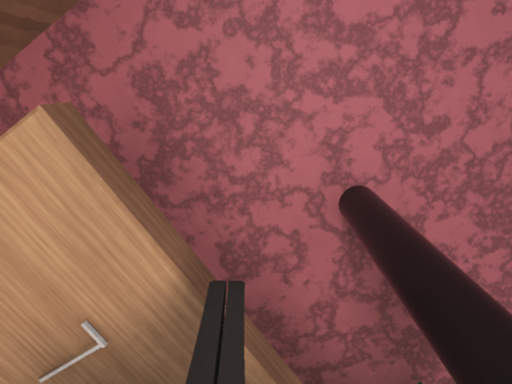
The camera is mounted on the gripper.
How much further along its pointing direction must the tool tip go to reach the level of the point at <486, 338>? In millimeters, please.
111
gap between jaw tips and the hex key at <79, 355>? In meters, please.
0.102
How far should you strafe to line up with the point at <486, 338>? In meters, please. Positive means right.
0.226
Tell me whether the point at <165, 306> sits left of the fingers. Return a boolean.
true
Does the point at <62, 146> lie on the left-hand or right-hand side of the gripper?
left
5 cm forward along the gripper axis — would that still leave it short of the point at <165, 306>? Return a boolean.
false
